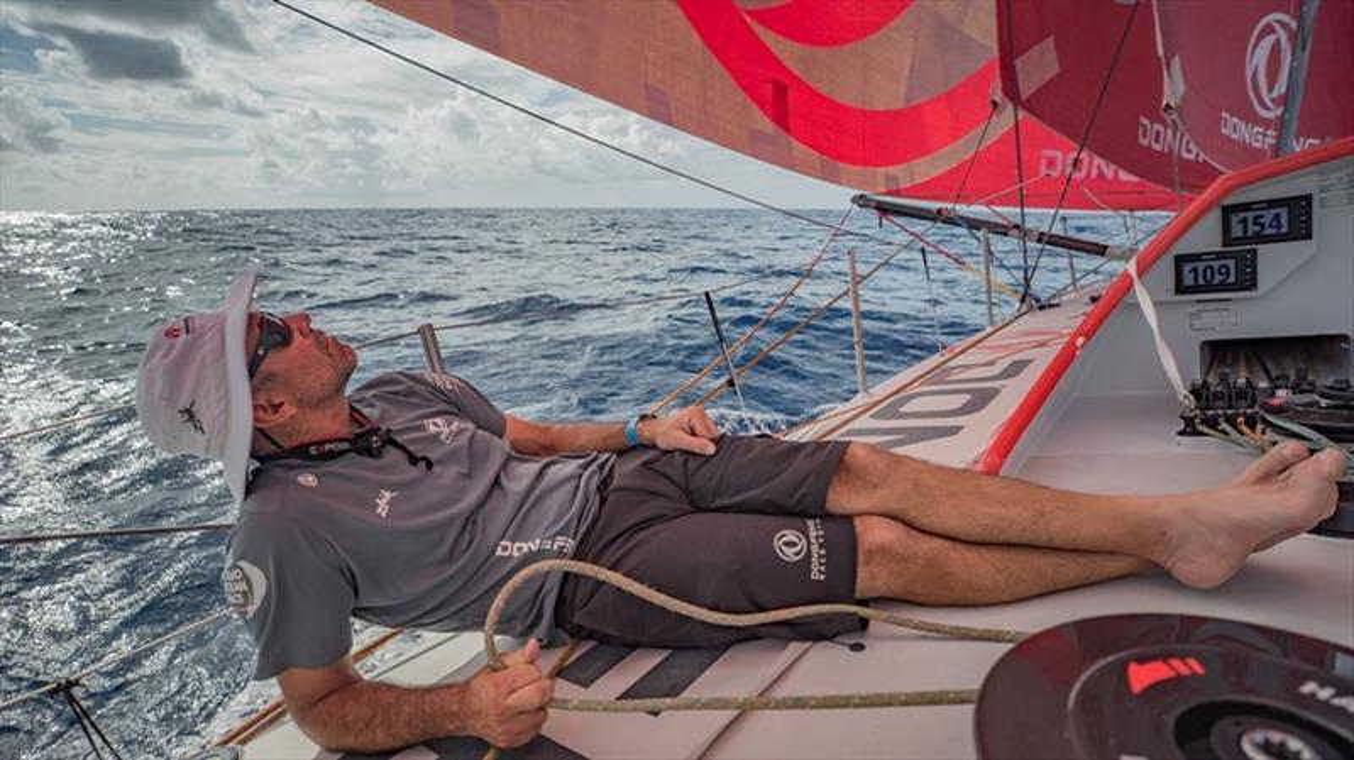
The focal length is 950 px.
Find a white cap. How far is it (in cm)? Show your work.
Position in the image: (202, 385)
Opposite edges: (236, 503), (237, 275)
Apparent size = sqrt((237 - 236)^2 + (503 - 275)^2) = 228 px
Actual size ≈ 30.2 cm
Depth = focal length * actual size / apparent size = 950 * 30.2 / 228 = 125.8 cm
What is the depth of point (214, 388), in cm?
125.6
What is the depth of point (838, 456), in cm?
136.4
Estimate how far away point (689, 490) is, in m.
1.445
